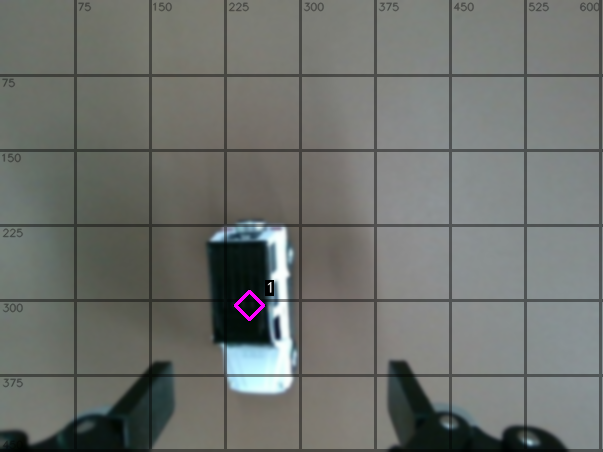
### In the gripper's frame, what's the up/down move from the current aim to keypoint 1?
6 millimetres up

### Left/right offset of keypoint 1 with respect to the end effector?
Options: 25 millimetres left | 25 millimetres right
25 millimetres left

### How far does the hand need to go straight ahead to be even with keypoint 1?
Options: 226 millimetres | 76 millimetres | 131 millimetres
76 millimetres

